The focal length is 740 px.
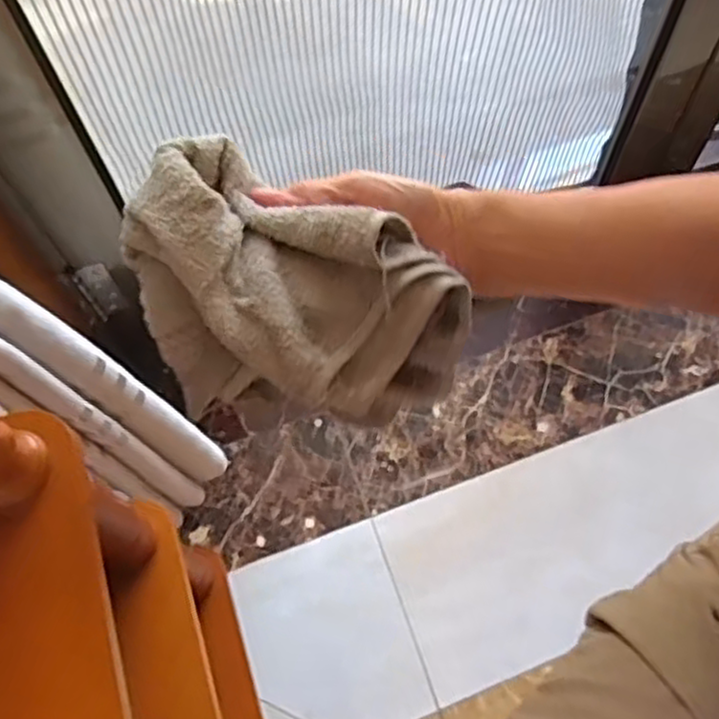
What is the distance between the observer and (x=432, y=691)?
84.9 cm

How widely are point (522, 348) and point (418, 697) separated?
1.478 feet

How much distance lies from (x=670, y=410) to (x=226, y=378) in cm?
74.7

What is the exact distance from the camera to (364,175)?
417 millimetres

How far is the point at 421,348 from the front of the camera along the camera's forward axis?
40.3 centimetres

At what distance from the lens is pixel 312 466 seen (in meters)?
0.954

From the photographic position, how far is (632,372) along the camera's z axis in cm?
99.1

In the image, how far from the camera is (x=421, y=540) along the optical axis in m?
0.902

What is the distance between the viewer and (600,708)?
403mm

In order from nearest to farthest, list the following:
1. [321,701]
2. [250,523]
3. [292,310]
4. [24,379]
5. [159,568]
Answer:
[292,310], [24,379], [159,568], [321,701], [250,523]

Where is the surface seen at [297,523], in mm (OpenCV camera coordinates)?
(-75, 200, 934)

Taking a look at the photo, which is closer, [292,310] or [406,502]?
[292,310]

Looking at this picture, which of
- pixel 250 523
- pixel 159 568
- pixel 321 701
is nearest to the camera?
pixel 159 568

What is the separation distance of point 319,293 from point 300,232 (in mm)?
33

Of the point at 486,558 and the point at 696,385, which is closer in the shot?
the point at 486,558

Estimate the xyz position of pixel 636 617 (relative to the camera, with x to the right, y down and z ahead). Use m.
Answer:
(0.167, 0.154, 0.446)

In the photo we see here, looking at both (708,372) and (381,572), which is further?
(708,372)

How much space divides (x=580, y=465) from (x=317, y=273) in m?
0.637

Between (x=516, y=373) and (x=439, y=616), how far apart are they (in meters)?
0.324

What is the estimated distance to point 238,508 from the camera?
3.111 ft

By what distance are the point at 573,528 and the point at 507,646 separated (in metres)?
0.155

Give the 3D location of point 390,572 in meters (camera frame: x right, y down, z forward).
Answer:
(0.037, 0.250, 0.892)

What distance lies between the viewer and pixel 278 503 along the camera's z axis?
3.088 feet
